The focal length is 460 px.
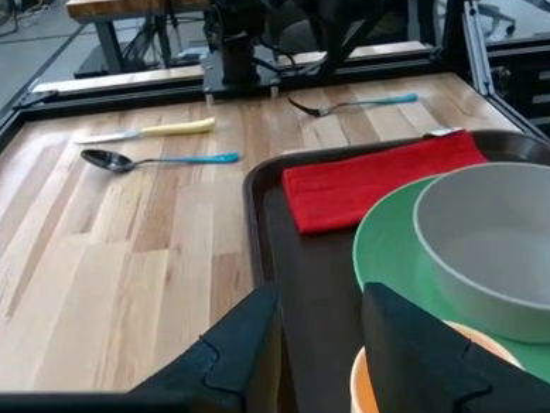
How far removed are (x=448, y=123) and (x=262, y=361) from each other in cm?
63.0

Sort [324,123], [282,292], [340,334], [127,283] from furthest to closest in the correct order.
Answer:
[324,123] → [127,283] → [282,292] → [340,334]

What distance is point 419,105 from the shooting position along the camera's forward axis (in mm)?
692

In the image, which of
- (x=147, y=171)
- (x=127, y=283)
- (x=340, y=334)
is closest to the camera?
(x=340, y=334)

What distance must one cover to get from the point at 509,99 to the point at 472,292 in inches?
24.69

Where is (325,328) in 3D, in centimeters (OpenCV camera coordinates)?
(4.1, 9.9, 36.5)

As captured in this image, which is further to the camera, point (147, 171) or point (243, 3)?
point (243, 3)

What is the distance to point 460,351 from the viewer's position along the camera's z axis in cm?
7.0

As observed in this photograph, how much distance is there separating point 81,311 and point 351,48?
582 millimetres

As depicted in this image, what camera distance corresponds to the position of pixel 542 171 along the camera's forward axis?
388 mm

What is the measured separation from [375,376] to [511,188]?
362mm

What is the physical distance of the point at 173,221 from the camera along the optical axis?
0.510 m

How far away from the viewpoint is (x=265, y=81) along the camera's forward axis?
0.764 metres

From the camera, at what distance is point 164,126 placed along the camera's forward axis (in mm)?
696

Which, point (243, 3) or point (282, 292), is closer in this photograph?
point (282, 292)

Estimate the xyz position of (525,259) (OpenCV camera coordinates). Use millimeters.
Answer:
(218, 46, 390)

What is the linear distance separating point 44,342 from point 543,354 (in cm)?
39.0

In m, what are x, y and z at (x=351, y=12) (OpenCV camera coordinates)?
(0.084, -0.212, 0.508)

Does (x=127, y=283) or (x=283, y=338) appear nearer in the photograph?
(x=283, y=338)

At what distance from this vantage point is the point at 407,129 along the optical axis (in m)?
0.632

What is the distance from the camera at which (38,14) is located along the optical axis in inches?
210.17

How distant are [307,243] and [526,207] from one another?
7.91 inches

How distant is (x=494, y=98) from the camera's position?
68.7cm
